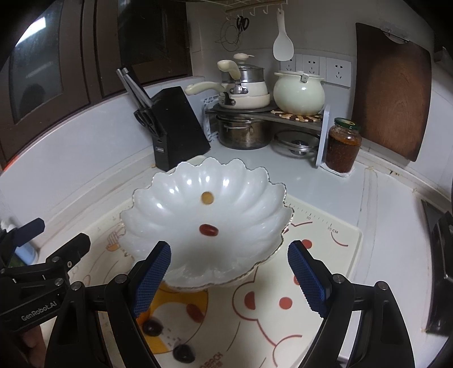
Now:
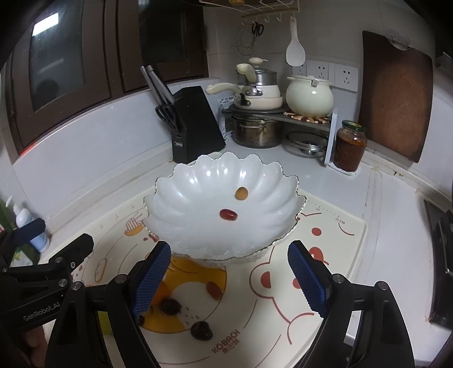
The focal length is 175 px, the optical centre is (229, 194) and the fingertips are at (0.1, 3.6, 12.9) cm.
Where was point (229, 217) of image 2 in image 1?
[209, 233]
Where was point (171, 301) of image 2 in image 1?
[152, 322]
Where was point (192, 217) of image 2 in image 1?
[172, 232]
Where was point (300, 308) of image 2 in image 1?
[286, 330]
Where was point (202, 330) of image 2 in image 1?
[184, 353]
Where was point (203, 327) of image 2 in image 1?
[184, 350]
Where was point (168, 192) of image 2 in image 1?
[146, 204]
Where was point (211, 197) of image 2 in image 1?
[192, 208]
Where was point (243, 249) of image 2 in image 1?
[224, 269]
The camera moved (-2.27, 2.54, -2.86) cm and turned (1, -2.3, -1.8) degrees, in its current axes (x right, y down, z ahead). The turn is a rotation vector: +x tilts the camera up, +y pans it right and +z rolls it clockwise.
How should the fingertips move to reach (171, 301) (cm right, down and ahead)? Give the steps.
Same point in image 1: (152, 322)
Lens distortion: too large to triangulate
Depth by eye ≈ 19.6 cm
Right of the camera ≈ -7.9 cm
Down from the camera ≈ 14.5 cm
From the fingertips = (right, down, depth) − fingertips = (-7.9, 14.5, 19.6) − (0.1, 3.6, 12.9) = (-8.0, 10.9, 6.7) cm
Between the fingers? no
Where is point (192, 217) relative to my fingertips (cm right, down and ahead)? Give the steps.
Same point in image 1: (172, 232)
Lens distortion: too large to triangulate
Depth by eye ≈ 34.2 cm
Right of the camera = (x − centre x) × depth ÷ focal length = (192 − 229) × 34.2 ÷ 175 = -7.2 cm
Down from the camera = (y − centre y) × depth ÷ focal length = (217 − 194) × 34.2 ÷ 175 = 4.5 cm
From the fingertips = (right, down, depth) − fingertips = (-7.2, 4.5, 34.2) − (0.1, 3.6, 12.9) = (-7.3, 0.9, 21.3) cm
Between the fingers? no
